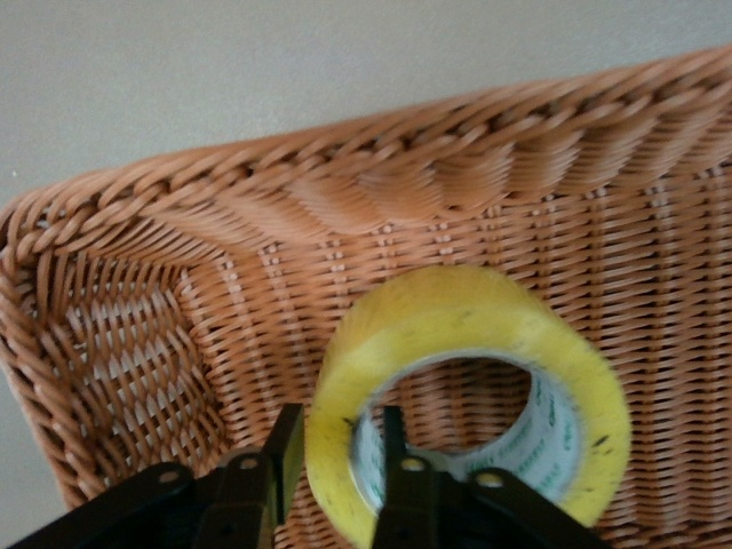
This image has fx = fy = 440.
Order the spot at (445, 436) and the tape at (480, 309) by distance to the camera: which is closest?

The tape at (480, 309).

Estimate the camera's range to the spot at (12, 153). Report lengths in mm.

Approximately 190 mm.

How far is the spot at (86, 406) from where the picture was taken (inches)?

Approximately 6 in.

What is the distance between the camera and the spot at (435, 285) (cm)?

Approximately 16 cm.

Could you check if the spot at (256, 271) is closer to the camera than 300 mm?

Yes.

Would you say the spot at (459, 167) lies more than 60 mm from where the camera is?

Yes.

